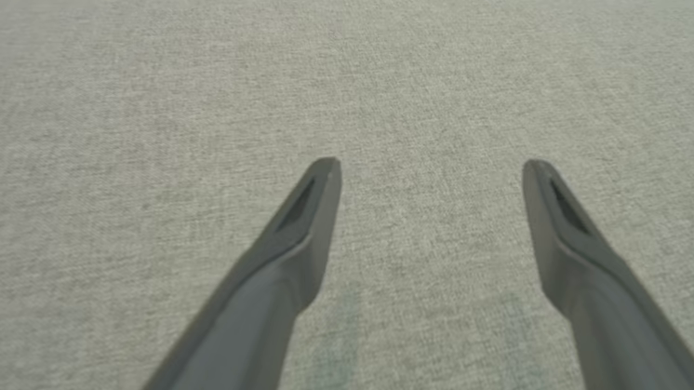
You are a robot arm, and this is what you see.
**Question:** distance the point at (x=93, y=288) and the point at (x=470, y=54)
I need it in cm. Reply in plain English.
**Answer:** The direct distance between the point at (x=93, y=288) and the point at (x=470, y=54) works out to 18.4 cm.

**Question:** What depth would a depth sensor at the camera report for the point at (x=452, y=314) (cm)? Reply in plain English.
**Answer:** The photo places the point at (x=452, y=314) at a depth of 13.3 cm.

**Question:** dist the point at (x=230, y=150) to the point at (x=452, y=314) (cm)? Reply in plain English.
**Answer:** The distance from the point at (x=230, y=150) to the point at (x=452, y=314) is 10.0 cm.

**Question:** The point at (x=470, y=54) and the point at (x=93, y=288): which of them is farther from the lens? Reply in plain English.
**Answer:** Seen from the camera, of the point at (x=470, y=54) and the point at (x=93, y=288) the further one is the point at (x=470, y=54).

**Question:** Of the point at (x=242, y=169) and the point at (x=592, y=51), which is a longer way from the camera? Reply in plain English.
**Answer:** Seen from the camera, of the point at (x=242, y=169) and the point at (x=592, y=51) the further one is the point at (x=592, y=51).

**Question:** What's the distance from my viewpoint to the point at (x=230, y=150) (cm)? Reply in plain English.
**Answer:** The distance between the lens and the point at (x=230, y=150) is 17.7 cm.

